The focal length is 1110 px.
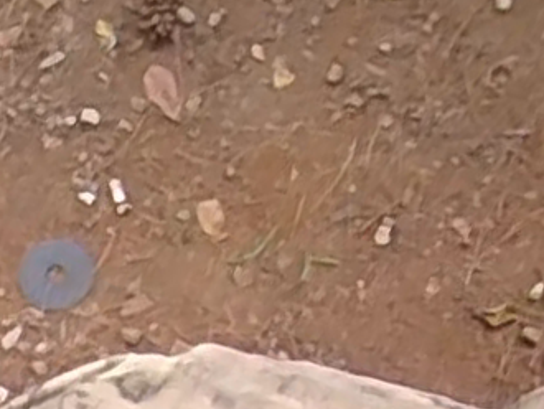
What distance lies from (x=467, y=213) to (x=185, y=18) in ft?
0.979

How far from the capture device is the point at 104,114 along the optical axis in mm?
962

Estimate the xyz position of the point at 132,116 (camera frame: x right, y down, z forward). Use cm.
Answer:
(-12.1, -7.6, 96.4)

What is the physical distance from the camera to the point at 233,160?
0.958 meters

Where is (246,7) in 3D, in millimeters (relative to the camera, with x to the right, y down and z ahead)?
(-23, -177, 1012)

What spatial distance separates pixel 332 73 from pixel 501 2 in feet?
0.591

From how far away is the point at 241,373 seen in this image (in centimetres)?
54.2

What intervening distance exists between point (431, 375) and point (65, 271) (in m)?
0.308

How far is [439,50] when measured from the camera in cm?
103.1

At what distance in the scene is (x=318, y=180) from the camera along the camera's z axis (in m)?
0.961

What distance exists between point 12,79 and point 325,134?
0.905 feet

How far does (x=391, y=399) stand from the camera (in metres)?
0.542

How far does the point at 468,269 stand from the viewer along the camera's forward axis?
94.4 cm

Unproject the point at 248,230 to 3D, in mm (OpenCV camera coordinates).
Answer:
(-20, 21, 928)

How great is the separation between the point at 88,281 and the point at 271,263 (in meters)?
0.151

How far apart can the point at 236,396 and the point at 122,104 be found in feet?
1.582

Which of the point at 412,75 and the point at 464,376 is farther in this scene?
the point at 412,75

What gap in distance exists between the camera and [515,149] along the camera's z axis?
1.001 m

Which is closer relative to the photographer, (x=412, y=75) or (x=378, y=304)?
(x=378, y=304)

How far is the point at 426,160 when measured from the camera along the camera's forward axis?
0.977 meters

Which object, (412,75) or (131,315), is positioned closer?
(131,315)
